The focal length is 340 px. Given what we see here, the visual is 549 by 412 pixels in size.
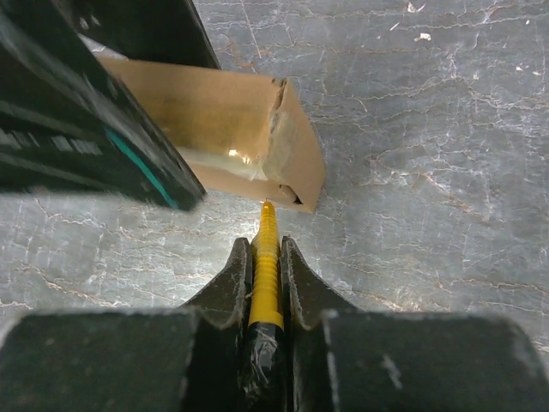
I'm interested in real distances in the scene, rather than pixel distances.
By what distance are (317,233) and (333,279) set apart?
33 millimetres

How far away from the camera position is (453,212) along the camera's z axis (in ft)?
0.711

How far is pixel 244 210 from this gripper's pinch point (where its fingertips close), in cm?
10.7

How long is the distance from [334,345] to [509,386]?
0.058 ft

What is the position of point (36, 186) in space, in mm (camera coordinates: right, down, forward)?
(-71, -6, 100)

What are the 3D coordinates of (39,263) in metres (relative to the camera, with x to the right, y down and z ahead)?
(-0.208, 0.051, 0.295)

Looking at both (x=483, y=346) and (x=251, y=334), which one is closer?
(x=483, y=346)

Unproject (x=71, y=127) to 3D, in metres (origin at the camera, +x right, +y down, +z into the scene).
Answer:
(-0.050, -0.019, 0.082)

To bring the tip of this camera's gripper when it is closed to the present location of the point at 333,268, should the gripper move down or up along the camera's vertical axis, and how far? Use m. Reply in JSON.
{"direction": "down", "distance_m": 0.024}

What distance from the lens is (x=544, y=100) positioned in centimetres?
21.2

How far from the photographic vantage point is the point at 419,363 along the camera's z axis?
0.104 ft

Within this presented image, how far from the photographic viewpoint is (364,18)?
9.86 inches

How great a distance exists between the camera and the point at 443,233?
8.52 inches

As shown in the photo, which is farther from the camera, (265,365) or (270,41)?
(270,41)

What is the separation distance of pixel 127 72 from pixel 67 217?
0.704 ft

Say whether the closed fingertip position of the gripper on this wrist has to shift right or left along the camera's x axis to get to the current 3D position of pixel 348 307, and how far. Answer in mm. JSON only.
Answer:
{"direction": "right", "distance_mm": 20}

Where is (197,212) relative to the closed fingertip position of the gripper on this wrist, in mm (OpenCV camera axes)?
(-57, -14, 113)

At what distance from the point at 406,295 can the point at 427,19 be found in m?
0.195

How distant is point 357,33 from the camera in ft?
0.822

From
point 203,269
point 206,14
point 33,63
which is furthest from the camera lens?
point 206,14

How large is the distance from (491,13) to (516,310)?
19.7 centimetres

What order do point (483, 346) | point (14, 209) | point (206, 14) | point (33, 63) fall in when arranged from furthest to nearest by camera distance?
point (14, 209)
point (206, 14)
point (33, 63)
point (483, 346)

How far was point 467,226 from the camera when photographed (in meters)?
0.213

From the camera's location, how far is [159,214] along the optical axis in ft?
0.890

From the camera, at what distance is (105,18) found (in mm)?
131

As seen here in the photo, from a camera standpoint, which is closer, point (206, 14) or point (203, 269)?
point (203, 269)
